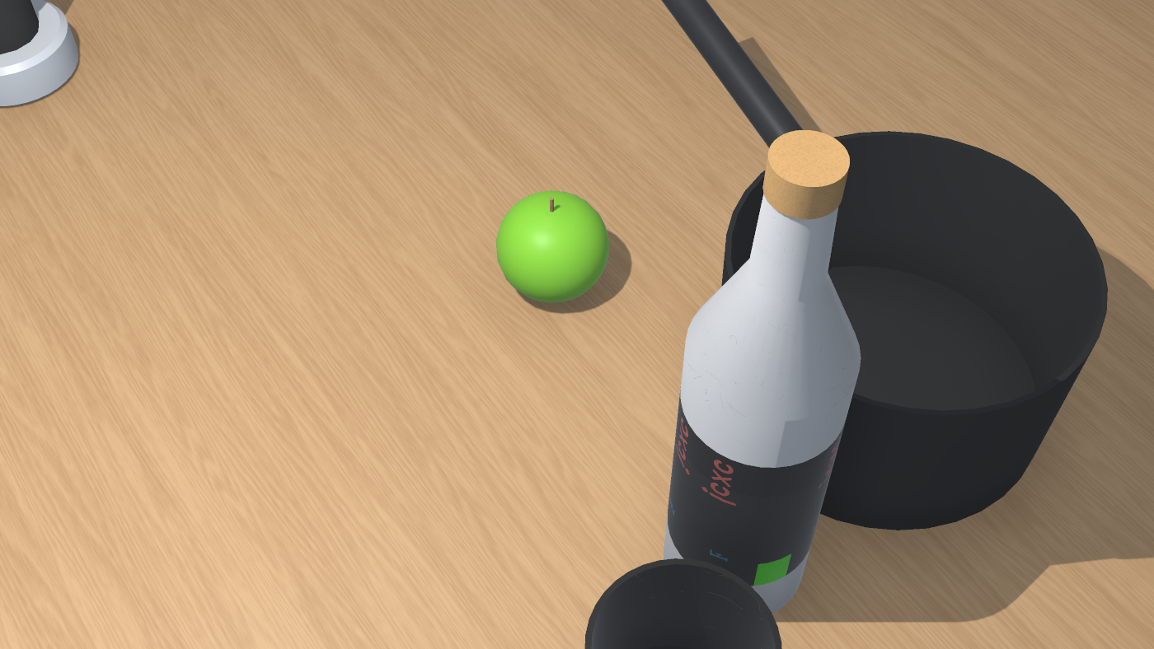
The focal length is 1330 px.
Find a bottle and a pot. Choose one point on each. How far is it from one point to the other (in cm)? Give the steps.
Bottle: at (767, 385), depth ≈ 54.7 cm
Pot: at (932, 306), depth ≈ 83.0 cm
Difference in the image plane ≈ 14.8 cm
Depth difference = 83.0 - 54.7 = 28.3 cm
Straight-line distance = sqrt(difference in the image plane^2 + depth difference^2) = sqrt(14.8^2 + 28.3^2) = 31.9 cm
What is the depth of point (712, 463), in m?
0.60
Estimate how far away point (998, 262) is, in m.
0.80
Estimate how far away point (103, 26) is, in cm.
100.6
